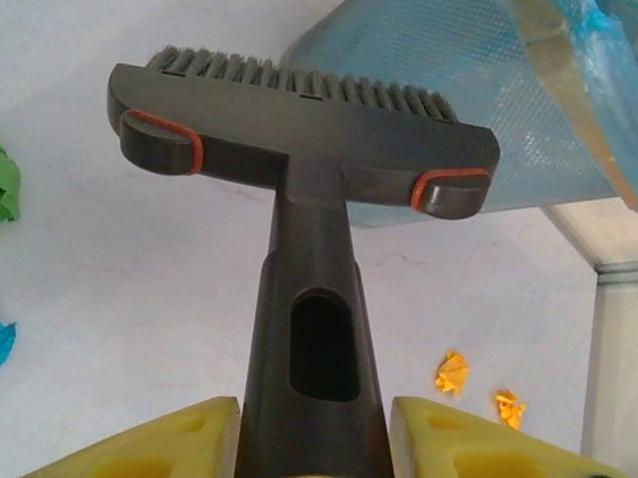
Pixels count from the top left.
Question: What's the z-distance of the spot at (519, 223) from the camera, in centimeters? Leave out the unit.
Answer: 74.1

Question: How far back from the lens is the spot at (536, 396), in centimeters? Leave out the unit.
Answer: 70.2

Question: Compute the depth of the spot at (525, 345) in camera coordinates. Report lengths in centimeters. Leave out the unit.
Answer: 70.2

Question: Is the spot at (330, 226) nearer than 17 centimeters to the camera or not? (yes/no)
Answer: Yes.

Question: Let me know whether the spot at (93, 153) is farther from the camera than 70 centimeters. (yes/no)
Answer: No.

